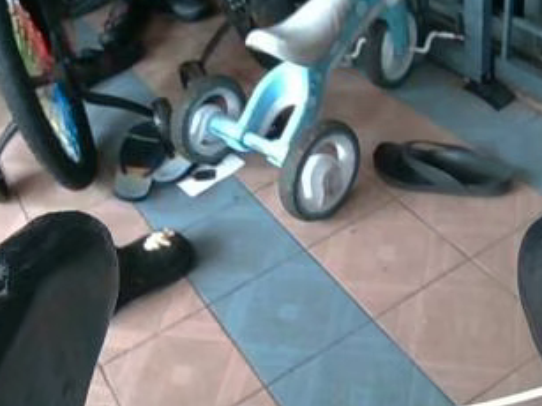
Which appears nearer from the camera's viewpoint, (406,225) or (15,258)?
(15,258)

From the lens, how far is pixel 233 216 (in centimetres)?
126.4

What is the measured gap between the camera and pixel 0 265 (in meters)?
0.076

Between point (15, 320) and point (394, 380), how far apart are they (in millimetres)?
954

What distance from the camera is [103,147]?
1.476 meters

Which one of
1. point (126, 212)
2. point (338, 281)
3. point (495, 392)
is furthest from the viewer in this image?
point (126, 212)

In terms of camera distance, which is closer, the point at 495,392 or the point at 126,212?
the point at 495,392

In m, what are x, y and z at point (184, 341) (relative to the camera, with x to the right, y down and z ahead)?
(-0.130, 0.211, 1.094)

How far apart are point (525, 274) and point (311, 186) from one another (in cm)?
106.4

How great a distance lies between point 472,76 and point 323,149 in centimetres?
38.8

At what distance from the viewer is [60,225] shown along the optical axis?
0.285 ft

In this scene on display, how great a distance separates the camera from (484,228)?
112.9cm

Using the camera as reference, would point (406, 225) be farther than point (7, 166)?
No

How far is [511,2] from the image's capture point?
4.104 ft

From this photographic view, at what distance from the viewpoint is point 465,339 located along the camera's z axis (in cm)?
99.7

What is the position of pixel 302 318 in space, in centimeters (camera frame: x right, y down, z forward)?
(4.8, 17.4, 107.9)

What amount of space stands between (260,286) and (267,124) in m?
0.295

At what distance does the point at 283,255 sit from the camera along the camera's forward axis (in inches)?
46.32

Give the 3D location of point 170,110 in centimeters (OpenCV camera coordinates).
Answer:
(-19.3, -17.8, 140.3)

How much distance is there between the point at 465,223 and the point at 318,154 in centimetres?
25.8

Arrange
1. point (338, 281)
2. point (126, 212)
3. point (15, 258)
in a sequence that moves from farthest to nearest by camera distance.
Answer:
point (126, 212) > point (338, 281) > point (15, 258)

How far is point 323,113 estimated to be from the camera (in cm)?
141.1

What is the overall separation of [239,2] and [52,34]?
365 mm
